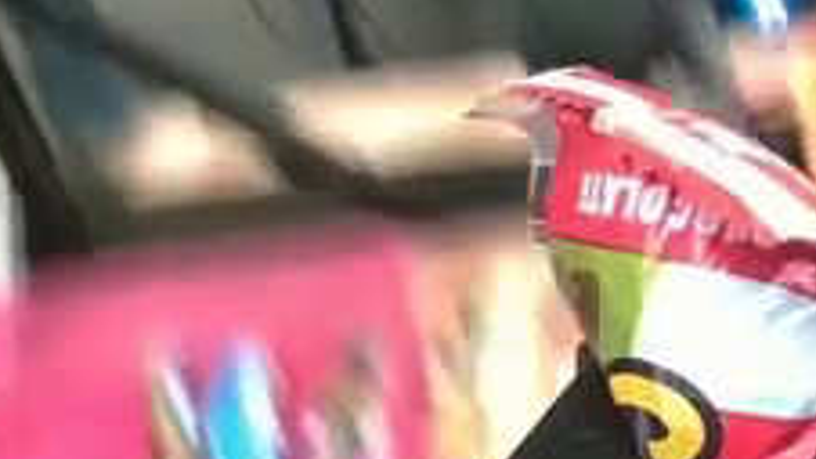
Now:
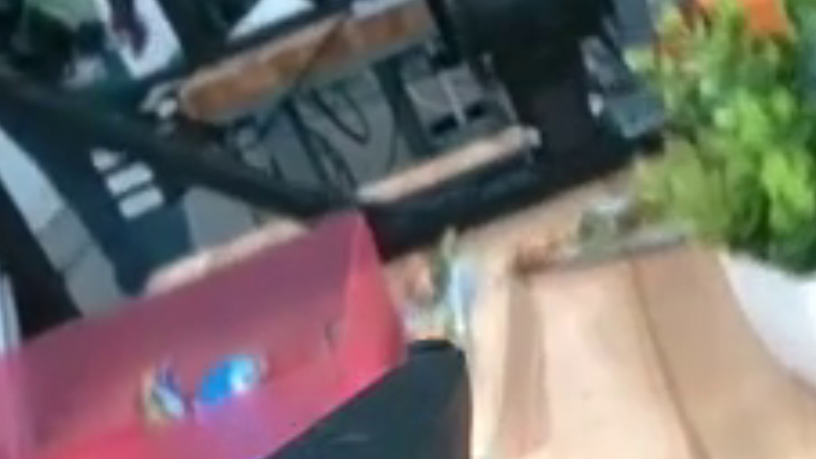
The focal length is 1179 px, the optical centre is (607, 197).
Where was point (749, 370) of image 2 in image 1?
out of view
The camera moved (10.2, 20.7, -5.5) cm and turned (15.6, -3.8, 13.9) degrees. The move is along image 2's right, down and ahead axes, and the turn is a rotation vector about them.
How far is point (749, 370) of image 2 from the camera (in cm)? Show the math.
Same point in image 1: out of view, so can't triangulate
Estimated depth ≈ 49.3 cm
